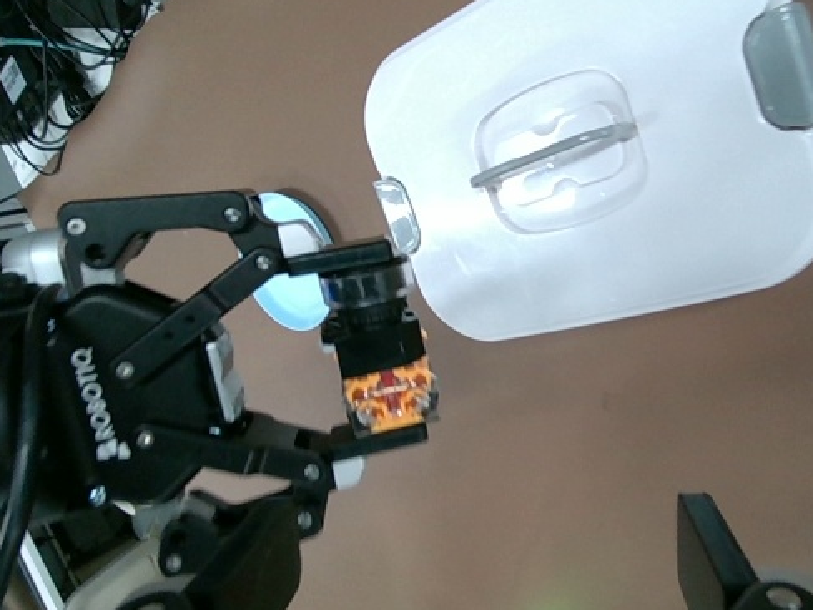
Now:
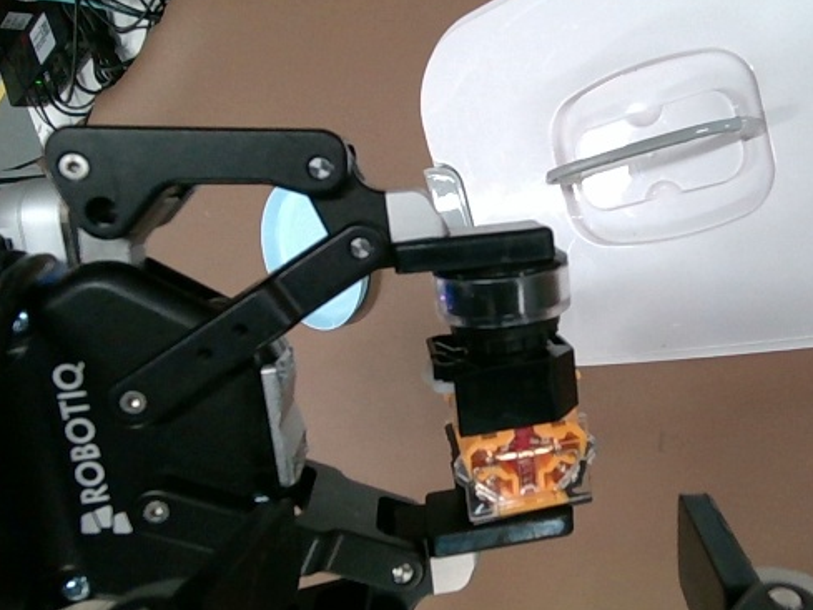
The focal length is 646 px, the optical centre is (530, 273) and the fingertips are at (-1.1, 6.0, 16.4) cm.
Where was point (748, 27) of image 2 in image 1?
[615, 52]
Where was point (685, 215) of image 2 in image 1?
[585, 205]
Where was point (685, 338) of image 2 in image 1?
[595, 305]
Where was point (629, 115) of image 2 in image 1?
[533, 127]
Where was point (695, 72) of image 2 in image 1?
[581, 89]
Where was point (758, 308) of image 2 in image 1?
[647, 276]
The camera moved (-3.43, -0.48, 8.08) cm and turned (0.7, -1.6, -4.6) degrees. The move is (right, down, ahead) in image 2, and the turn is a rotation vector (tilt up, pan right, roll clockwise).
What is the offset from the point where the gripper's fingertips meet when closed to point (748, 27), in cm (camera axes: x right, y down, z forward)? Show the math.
Match in image 1: (615, 52)
Lens distortion: small
With the camera's turn undone = (615, 52) rotated by (-0.7, 1.6, 4.6) degrees = (650, 68)
Disparity in x = 650 - 748 = -98 px
Pixels from centre = 650 - 530 = 120 px
Depth = (focal length × move right - pixels from centre × move ahead) / disparity = (646 × (-3.43) - 120 × 8.08) / (-98) = (-2215.78 - 969.6) / (-98) = -3185.38 / (-98) = 32.5 cm
Right of the camera = (x - centre x) × depth / focal length = (748 - 530) × 32.5 / 646 = 11.0 cm
Down from the camera = (y - centre y) × depth / focal length = (27 - 273) × 32.5 / 646 = -12.4 cm
From the fingertips = (right, down, depth) - fingertips = (11.0, -12.4, 32.5) - (-1.1, 6.0, 16.4) = (12.1, -18.4, 16.1) cm
Between the fingers? no
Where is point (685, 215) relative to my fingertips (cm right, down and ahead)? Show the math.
Match in image 1: (585, 205)
Lens distortion: small
With the camera's turn undone = (585, 205) rotated by (-0.7, 1.6, 4.6) degrees = (608, 218)
Disparity in x = 608 - 685 = -77 px
Pixels from centre = 608 - 530 = 78 px
Depth = (focal length × move right - pixels from centre × move ahead) / disparity = (646 × (-3.43) - 78 × 8.08) / (-77) = (-2215.78 - 630.24) / (-77) = -2846.02 / (-77) = 37.0 cm
Right of the camera = (x - centre x) × depth / focal length = (685 - 530) × 37.0 / 646 = 8.9 cm
Down from the camera = (y - centre y) × depth / focal length = (215 - 273) × 37.0 / 646 = -3.3 cm
From the fingertips = (right, down, depth) - fingertips = (8.9, -3.3, 37.0) - (-1.1, 6.0, 16.4) = (10.0, -9.3, 20.6) cm
Between the fingers? no
